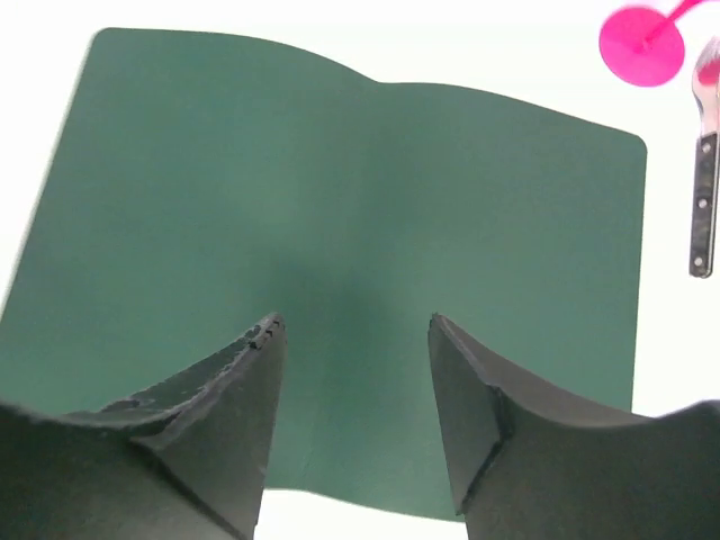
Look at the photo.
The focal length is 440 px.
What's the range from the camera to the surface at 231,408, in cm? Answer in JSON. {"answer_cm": 8.8}
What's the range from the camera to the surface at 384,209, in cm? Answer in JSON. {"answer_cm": 31.9}
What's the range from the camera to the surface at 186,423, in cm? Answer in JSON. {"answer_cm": 6.6}
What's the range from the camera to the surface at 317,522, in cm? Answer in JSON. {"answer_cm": 28.0}
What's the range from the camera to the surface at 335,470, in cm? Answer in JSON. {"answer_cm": 28.6}
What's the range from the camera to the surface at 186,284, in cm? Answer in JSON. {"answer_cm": 29.8}
